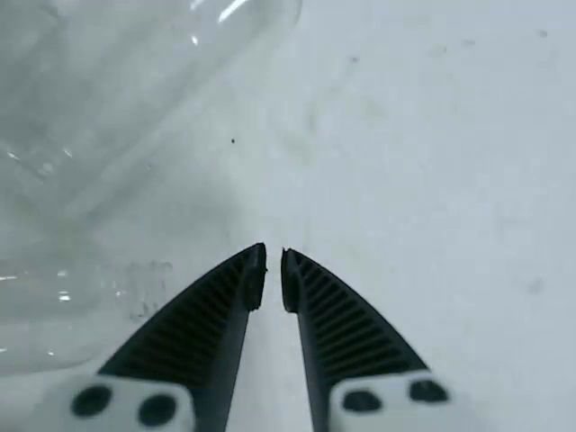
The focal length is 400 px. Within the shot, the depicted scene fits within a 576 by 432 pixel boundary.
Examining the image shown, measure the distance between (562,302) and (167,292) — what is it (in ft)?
0.57

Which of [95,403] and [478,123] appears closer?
[95,403]

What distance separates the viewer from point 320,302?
0.359 feet

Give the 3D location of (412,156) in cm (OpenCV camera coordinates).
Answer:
(4.8, -2.4, 16.5)

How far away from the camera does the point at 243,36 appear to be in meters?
0.15

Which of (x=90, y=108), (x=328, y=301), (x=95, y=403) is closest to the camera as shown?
(x=95, y=403)

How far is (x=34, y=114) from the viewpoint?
14.9 centimetres

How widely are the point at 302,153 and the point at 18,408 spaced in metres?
0.16

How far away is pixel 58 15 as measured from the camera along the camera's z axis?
0.14 meters

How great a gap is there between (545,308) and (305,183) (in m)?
0.12

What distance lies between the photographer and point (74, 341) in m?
0.17

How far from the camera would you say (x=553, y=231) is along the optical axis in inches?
6.99

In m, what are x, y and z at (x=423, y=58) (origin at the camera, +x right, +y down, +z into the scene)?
(0.050, -0.061, 0.158)

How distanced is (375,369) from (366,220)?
89 millimetres

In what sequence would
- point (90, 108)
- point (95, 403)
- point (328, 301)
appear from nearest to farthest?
point (95, 403) → point (328, 301) → point (90, 108)

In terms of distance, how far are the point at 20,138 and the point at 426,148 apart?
0.511 feet

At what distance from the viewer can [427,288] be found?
0.18 m

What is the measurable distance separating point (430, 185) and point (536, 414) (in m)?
0.12

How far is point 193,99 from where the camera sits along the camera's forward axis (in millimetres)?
153

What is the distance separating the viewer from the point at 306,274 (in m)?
0.12

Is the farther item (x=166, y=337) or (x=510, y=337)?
(x=510, y=337)

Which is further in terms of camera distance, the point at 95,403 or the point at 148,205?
the point at 148,205

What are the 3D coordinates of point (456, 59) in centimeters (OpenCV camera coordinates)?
(6.4, -6.1, 16.0)
